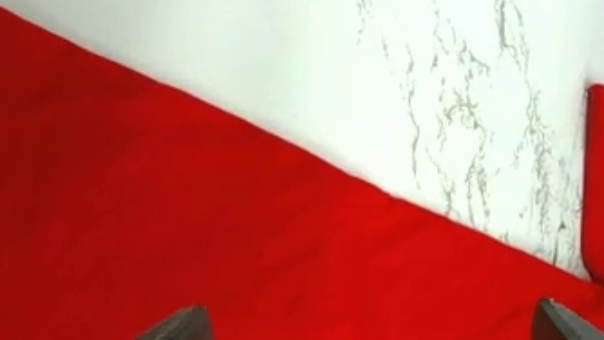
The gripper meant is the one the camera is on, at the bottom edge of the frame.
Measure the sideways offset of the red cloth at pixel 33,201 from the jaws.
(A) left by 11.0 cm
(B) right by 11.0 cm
(A)
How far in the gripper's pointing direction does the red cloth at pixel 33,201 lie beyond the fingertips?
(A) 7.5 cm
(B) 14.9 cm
(A)
